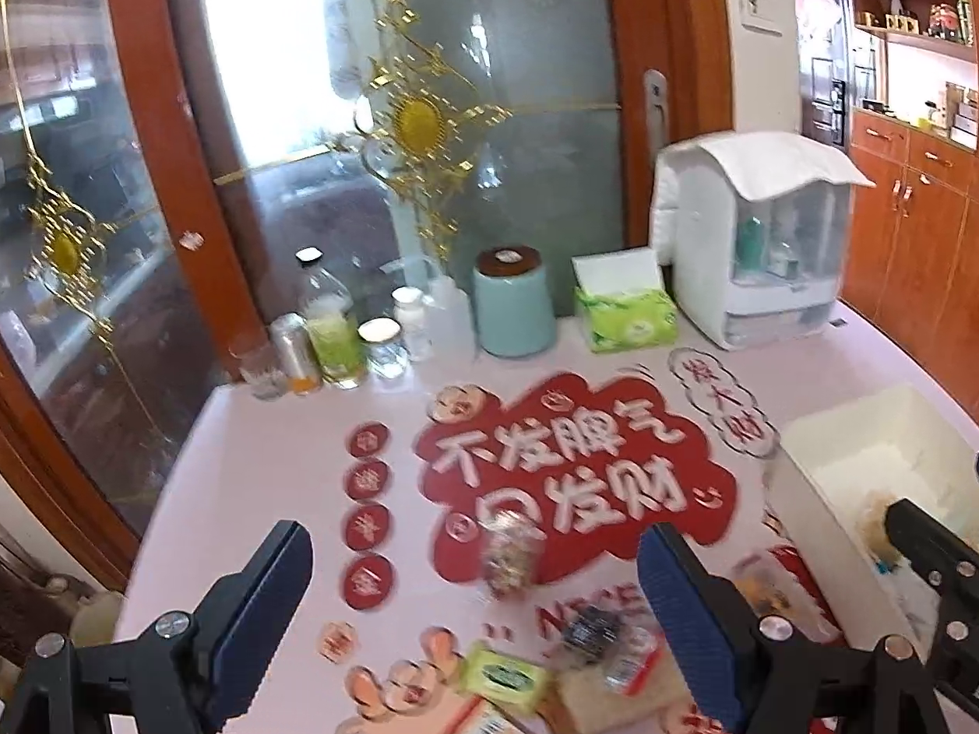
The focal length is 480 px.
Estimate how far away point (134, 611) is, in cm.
40.2
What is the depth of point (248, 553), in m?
0.46
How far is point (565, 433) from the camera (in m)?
0.54
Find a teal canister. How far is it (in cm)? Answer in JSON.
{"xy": [517, 325], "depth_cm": 63.3}
